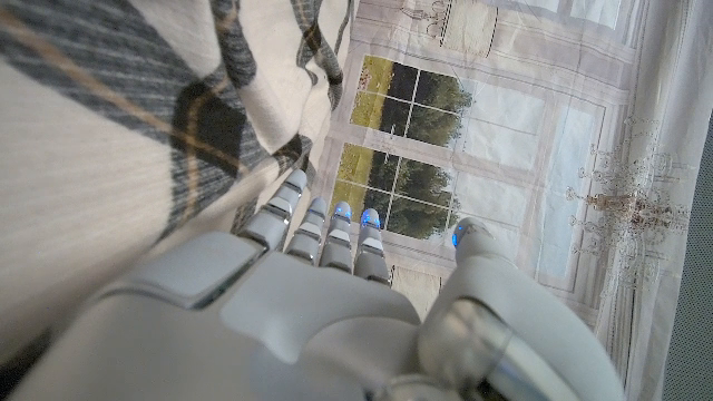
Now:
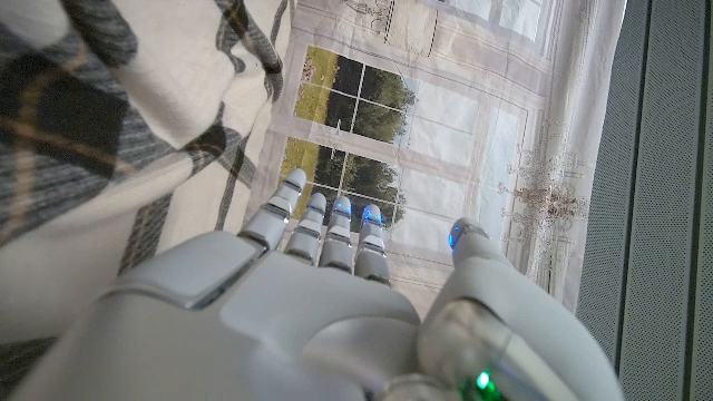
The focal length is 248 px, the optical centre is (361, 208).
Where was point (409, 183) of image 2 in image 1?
[464, 187]
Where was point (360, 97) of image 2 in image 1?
[414, 102]
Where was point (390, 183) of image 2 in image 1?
[444, 187]
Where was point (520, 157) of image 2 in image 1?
[595, 159]
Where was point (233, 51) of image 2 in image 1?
[307, 67]
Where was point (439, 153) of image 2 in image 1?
[498, 156]
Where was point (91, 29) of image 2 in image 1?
[230, 59]
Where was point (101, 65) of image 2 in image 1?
[232, 87]
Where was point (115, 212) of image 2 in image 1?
[228, 207]
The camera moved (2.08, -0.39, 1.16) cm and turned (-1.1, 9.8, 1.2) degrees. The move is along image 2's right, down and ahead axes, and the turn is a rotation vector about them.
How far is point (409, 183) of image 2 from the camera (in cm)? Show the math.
Same point in image 1: (464, 187)
Lens distortion: small
With the camera's turn undone = (464, 187) rotated by (1.1, -9.8, -1.2) degrees = (417, 182)
Shift in x = 417 − 409 = 8 px, too small to triangulate
Depth by eye ≈ 55.9 cm
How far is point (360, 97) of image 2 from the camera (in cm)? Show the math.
Same point in image 1: (414, 102)
Lens distortion: small, but non-square pixels can throw off triangulation
Depth by eye ≈ 54.5 cm
